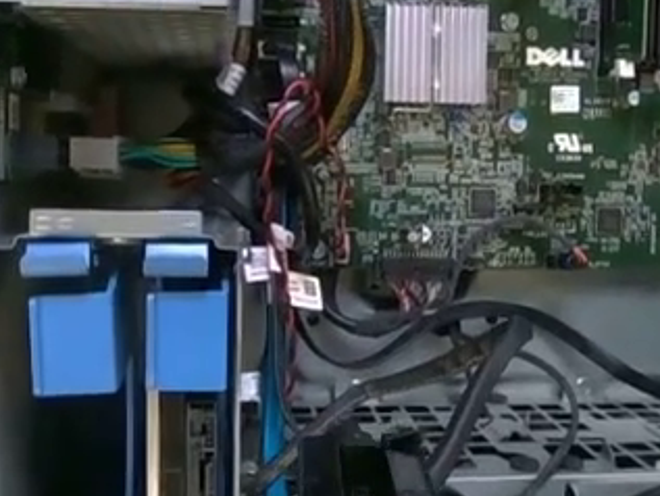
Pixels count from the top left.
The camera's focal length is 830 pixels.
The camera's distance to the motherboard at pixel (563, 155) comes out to 36.7 cm.
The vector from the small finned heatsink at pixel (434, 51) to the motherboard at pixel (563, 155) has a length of 7.5 cm.
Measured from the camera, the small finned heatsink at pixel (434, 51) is 34.6 cm away.
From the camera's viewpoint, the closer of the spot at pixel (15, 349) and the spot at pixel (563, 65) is the spot at pixel (15, 349).
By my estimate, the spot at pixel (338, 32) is 28.0 cm from the camera.
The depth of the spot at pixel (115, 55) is 28.5 cm.
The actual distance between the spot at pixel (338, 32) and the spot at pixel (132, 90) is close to 10.3 cm.
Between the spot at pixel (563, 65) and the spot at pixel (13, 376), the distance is 25.8 cm.
